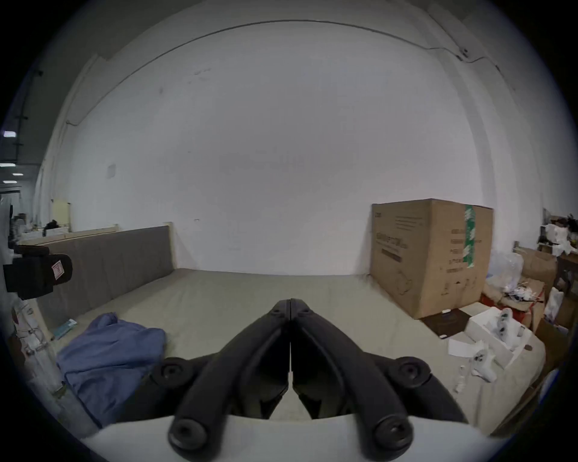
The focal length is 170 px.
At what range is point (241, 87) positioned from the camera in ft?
3.352

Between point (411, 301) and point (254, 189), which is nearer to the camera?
point (411, 301)

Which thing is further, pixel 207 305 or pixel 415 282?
pixel 207 305

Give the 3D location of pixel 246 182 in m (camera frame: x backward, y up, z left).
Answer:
(-1.111, 0.332, 0.292)

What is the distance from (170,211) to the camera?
116.7cm

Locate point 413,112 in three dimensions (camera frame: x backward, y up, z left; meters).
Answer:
(-0.947, 1.006, -1.048)

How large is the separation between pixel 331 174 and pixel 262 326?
3.680ft

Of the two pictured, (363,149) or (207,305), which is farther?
(363,149)

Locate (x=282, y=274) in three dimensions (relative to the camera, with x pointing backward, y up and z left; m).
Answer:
(-1.163, -0.297, 0.043)

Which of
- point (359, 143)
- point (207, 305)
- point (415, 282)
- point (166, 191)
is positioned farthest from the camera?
point (166, 191)

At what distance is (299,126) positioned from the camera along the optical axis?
104.4cm

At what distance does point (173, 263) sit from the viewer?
115.7 cm

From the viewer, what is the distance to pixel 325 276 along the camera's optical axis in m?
1.102

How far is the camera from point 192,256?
3.921ft

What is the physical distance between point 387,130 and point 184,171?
159.0 cm

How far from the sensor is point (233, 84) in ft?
3.348

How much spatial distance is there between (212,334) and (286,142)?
3.776 ft

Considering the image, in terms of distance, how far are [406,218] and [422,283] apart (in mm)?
300

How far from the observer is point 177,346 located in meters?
0.395

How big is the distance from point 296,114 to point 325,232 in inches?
33.92

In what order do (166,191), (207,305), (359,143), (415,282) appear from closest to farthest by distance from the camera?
(415,282)
(207,305)
(359,143)
(166,191)

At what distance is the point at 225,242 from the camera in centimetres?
116.6

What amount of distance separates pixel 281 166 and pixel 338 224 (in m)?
0.543
